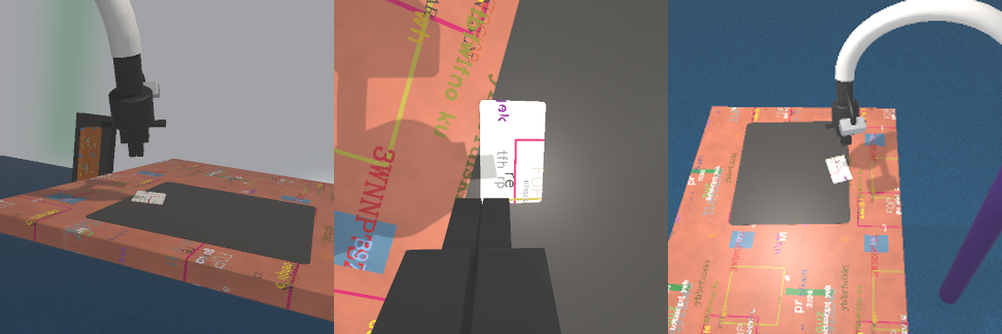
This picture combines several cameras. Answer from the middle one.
Q1. Determine whether the card located at (512, 150) is positioned at a distance of less than 9.5cm from the camera.
A1. No

Q2. Depth reading at the surface at (384, 93) in centimetres? Just the number.
A2. 15.6

Q3. In this picture, how far from the camera is the surface at (405, 144) in centimetres? Just the number.
A3. 16.4

Q4. Give me the depth of the surface at (517, 12). Report lengths in centimetres. Just the number.
A4. 15.8

